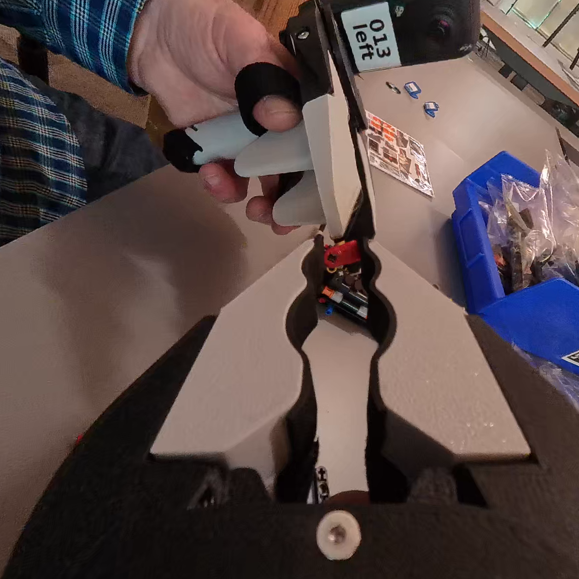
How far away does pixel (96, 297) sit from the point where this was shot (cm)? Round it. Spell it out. Twenty-three centimetres
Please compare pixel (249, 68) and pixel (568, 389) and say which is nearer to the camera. Pixel (249, 68)
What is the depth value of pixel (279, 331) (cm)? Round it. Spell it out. Nine centimetres
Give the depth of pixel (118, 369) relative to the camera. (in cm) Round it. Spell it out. Twenty-one centimetres
